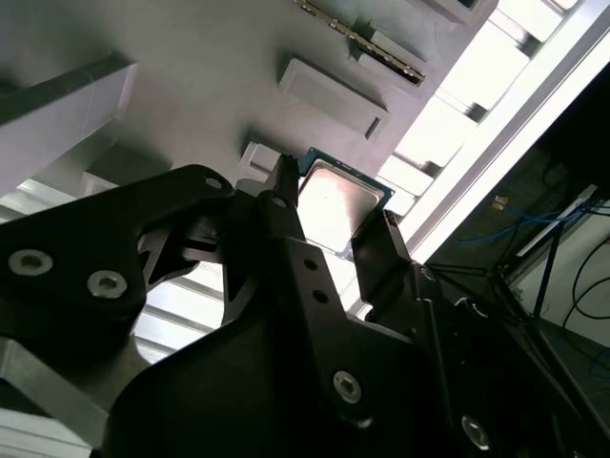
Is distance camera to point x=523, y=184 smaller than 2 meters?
yes
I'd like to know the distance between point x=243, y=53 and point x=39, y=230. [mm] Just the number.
148
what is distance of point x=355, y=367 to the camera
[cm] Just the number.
6.8
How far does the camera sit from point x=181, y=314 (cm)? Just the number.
29.7
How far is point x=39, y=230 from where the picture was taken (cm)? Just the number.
6.9
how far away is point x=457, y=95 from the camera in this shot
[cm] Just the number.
20.6
